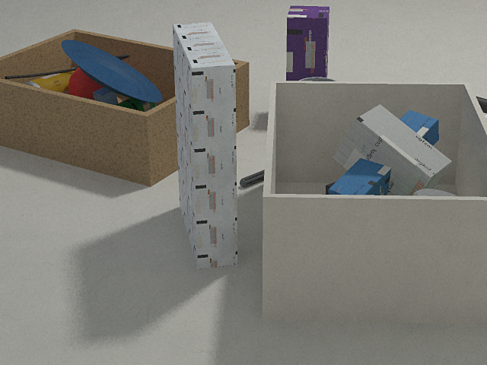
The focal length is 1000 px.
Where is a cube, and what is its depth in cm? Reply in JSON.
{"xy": [105, 96], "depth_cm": 167.5}
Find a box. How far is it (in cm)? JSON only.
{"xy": [393, 151], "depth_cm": 129.9}
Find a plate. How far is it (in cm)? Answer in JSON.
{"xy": [111, 71], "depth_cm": 174.7}
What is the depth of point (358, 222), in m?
1.167
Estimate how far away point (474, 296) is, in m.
1.203
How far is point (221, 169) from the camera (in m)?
1.288
